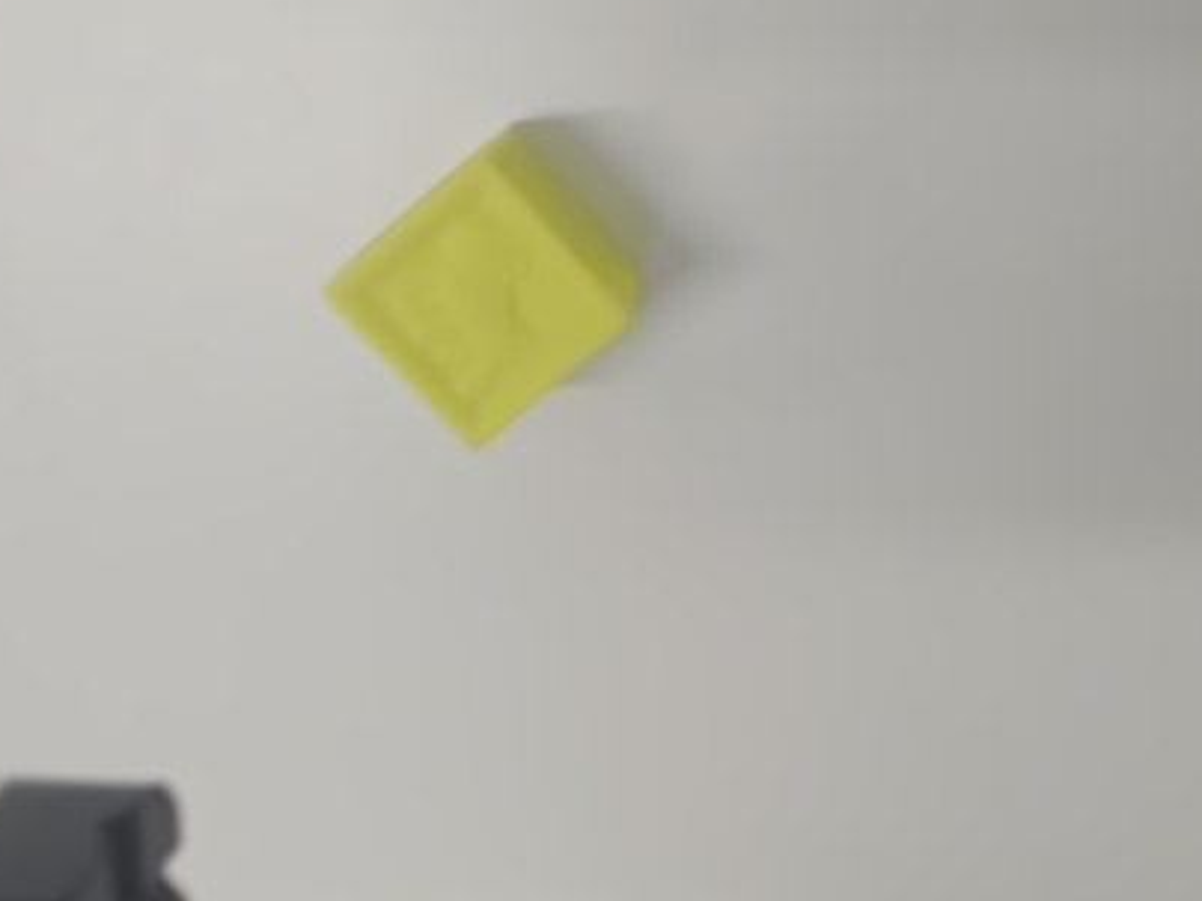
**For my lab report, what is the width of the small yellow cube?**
My estimate is 6.3 cm.

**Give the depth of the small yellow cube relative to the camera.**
I'd estimate 36.9 cm.

